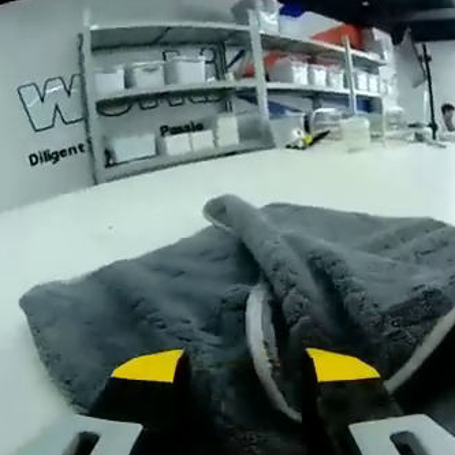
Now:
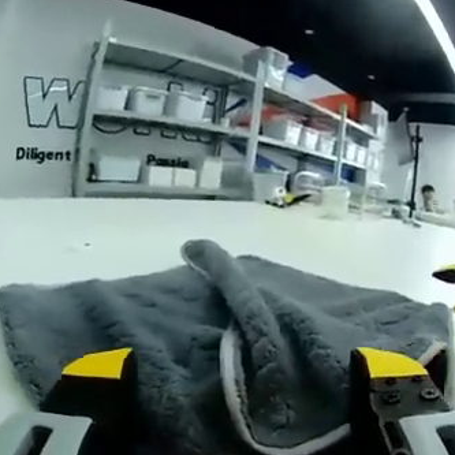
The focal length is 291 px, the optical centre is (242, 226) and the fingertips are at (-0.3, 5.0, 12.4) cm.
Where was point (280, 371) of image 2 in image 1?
[314, 324]
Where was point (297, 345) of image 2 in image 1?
[331, 290]
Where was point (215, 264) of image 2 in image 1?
[236, 219]
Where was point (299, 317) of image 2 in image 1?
[330, 260]
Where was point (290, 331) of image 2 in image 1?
[322, 276]
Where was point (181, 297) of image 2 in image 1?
[209, 259]
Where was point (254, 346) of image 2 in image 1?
[284, 300]
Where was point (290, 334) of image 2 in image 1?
[323, 279]
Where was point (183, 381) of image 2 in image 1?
[214, 350]
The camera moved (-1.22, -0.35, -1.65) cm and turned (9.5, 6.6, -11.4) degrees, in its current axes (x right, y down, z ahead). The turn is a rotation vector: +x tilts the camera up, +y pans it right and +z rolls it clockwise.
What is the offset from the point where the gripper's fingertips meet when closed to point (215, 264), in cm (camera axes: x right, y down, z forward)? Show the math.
Same point in image 1: (236, 219)
Lens distortion: small
Without the rotation = (236, 219) rotated by (-9.5, -6.6, 11.4) degrees = (199, 263)
Shift in x = 199 - 215 = -16 px
Pixels from centre = 199 - 242 = -43 px
Depth = (focal length * move right - pixels from centre * move ahead) / shift = (291 * (-1.22) - (-43) * (-1.65)) / (-16) = (-355.02 - 70.95) / (-16) = -425.97 / (-16) = 26.6 cm
Right of the camera = (x - centre x) * depth / focal length = (215 - 242) * 26.6 / 291 = -2.5 cm
Down from the camera = (y - centre y) * depth / focal length = (264 - 226) * 26.6 / 291 = 3.5 cm
Offset = (right, down, depth) - fingertips = (-2.5, 3.5, 26.6) - (-0.3, 5.0, 12.4) = (-2.2, -1.5, 14.2) cm
Would the fingertips close on that exact spot? no
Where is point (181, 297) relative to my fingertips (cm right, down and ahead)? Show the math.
Same point in image 1: (209, 259)
Lens distortion: too large to triangulate
Depth ≈ 25.1 cm
Right of the camera ≈ -5.5 cm
Down from the camera ≈ 6.4 cm
Offset = (right, down, depth) - fingertips = (-5.5, 6.4, 25.1) - (-0.3, 5.0, 12.4) = (-5.2, 1.4, 12.7) cm
Would the fingertips close on that exact spot? no
